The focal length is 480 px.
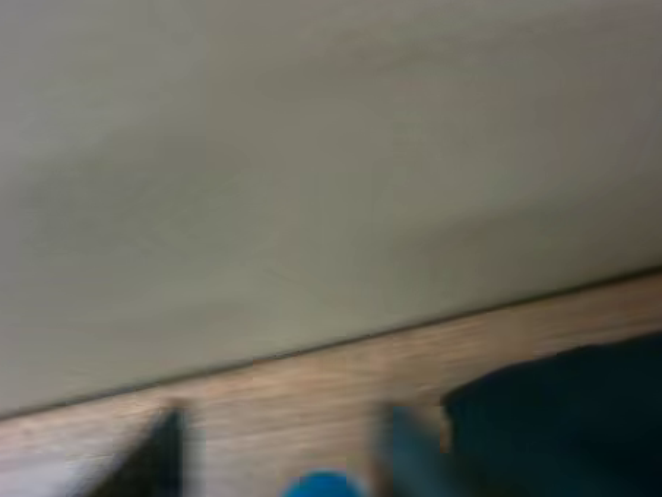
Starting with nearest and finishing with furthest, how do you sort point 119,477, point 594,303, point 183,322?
1. point 119,477
2. point 183,322
3. point 594,303

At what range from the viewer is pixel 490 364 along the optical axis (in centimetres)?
27.1

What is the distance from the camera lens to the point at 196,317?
253 millimetres

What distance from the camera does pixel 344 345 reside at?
0.951ft

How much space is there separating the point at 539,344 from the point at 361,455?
0.382 feet

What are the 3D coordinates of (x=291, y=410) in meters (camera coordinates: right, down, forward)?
(-0.023, 0.093, 0.273)

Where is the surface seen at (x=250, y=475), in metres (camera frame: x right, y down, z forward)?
(-0.044, 0.124, 0.256)

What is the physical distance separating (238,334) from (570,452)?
16.7 cm

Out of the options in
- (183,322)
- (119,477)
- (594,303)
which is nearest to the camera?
(119,477)

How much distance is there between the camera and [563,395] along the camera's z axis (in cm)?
21.0

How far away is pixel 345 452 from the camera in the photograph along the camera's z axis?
0.256m

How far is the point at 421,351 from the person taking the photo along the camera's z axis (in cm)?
28.1

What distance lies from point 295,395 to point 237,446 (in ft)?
0.143

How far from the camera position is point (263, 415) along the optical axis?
0.273 metres

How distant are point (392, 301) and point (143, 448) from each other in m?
0.208

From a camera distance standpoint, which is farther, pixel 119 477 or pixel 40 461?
pixel 40 461

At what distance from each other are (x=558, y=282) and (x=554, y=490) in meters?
0.132

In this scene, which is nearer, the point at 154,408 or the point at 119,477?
the point at 119,477

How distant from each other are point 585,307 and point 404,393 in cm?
11.6

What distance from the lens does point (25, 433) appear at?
11.36 inches

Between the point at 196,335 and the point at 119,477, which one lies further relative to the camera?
the point at 196,335

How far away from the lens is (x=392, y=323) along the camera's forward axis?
0.281 meters

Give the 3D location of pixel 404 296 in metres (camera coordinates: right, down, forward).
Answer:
(0.040, 0.026, 0.267)
